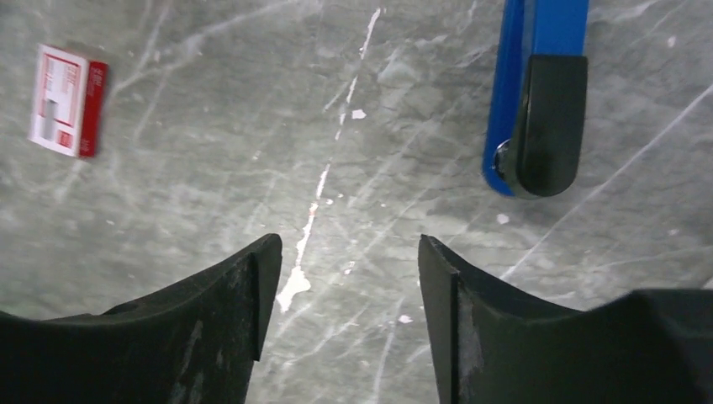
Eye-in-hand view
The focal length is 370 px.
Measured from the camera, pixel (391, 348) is 10 inches away.
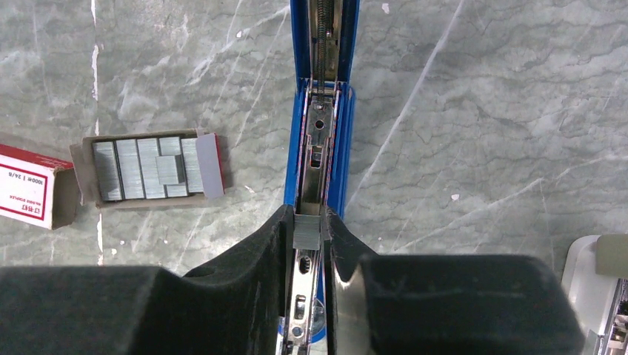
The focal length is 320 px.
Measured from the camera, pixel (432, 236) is 7 inches away.
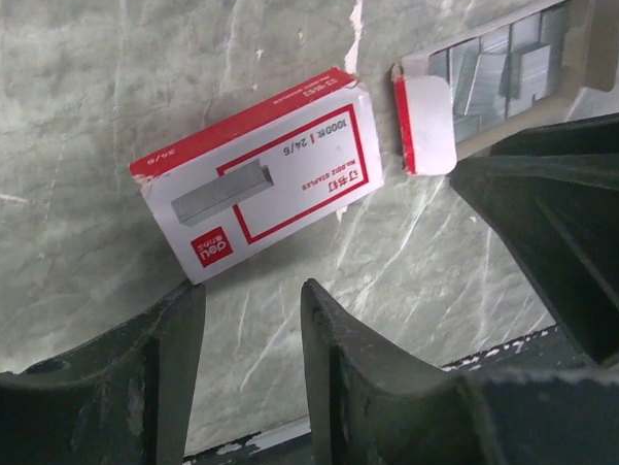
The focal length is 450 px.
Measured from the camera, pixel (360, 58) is 6 inches away.
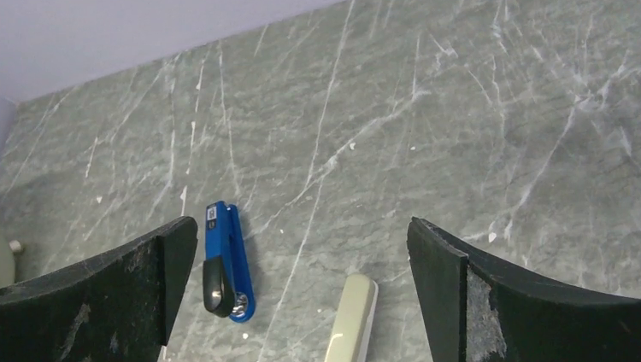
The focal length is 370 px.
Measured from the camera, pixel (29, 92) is 31 inches away.
